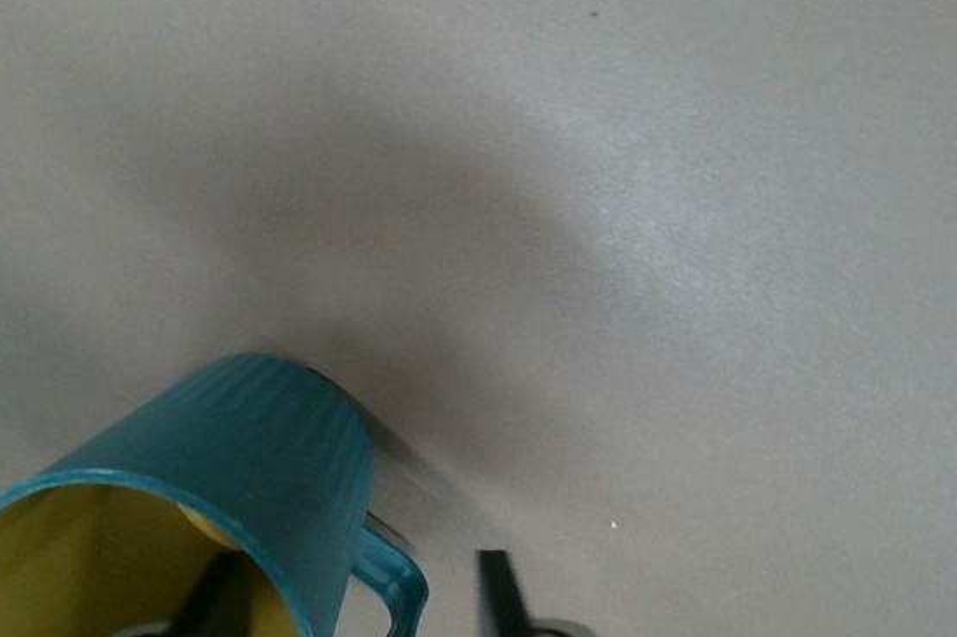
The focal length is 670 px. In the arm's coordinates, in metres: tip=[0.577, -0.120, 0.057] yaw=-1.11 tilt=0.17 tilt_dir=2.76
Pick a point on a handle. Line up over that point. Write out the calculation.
Handle: at (388, 570)
Going straight down, the gripper lands at: (361, 582)
Gap right in the picture ≈ -0.002 m
Gap up in the picture ≈ -0.030 m
Picture right, in the arm's axes = (cos(yaw), sin(yaw)) = (cos(-1.11), sin(-1.11)) = (0.445, -0.896)
Picture up, in the arm's axes = (-sin(yaw), cos(yaw)) = (0.896, 0.445)
Move = gap right × picture right + gap up × picture up = -0.002 × (0.445, -0.896) + (-0.030) × (0.896, 0.445) = (-0.028, -0.012) m
New position = tip + move = (0.577, -0.120) + (-0.028, -0.012) = (0.549, -0.132) m
Length of the move = √((-0.028)² + (-0.012)²) = 0.030 m
Lined up already (within 0.02 m)? 0.030 ≥ 0.02, so no
